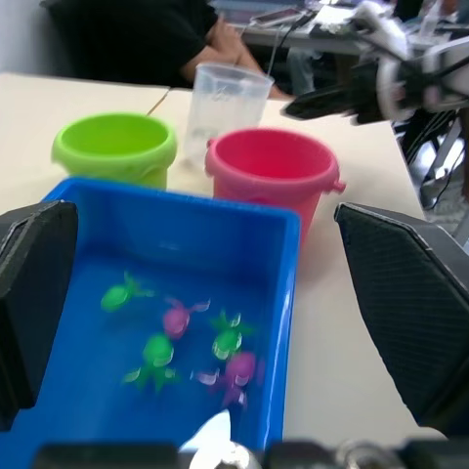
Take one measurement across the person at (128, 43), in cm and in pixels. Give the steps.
Real span ≈ 48.4 cm
Edge pixels: (63, 43), (243, 43)
Span in pixels = 243 - 63 = 180 px
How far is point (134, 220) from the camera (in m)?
0.311
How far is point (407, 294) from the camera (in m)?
0.070
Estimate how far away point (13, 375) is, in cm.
6.5
